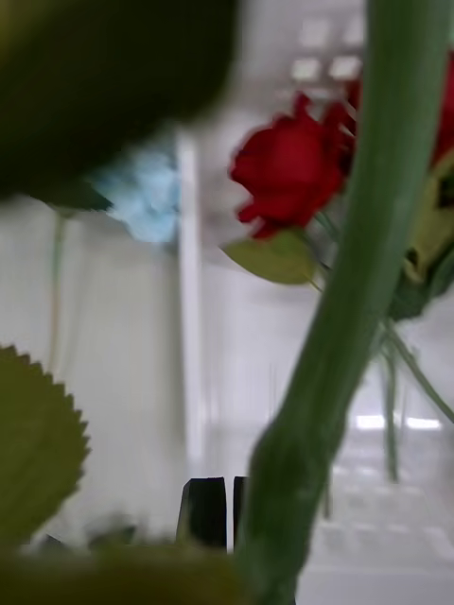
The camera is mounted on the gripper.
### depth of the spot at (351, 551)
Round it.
Maybe 0.26 metres.

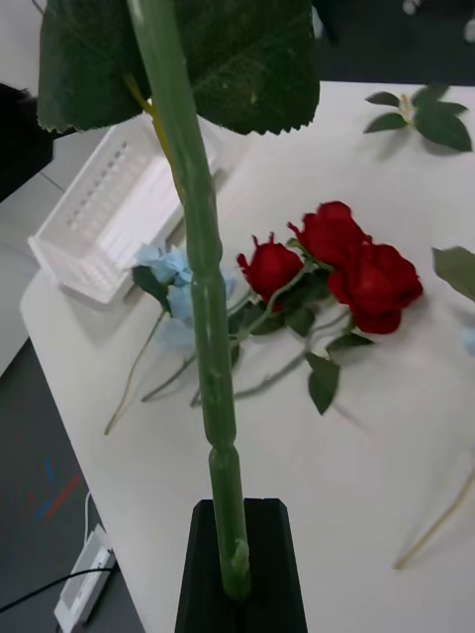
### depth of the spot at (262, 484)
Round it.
Maybe 0.41 metres.

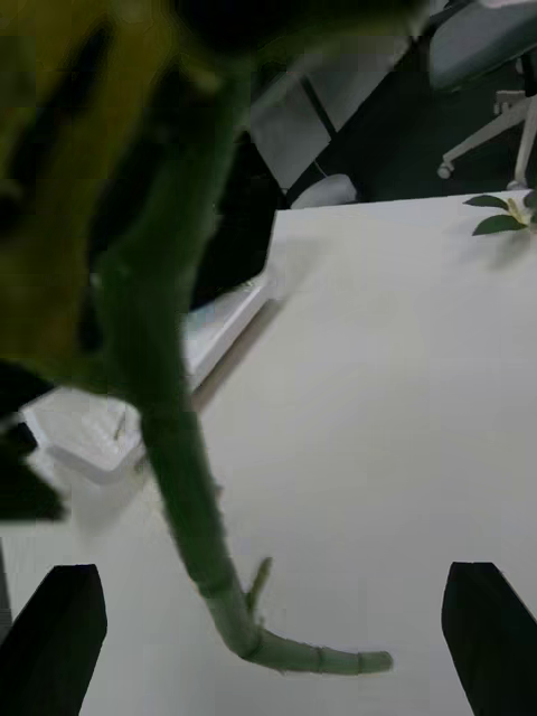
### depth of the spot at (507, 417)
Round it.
Maybe 0.32 metres.

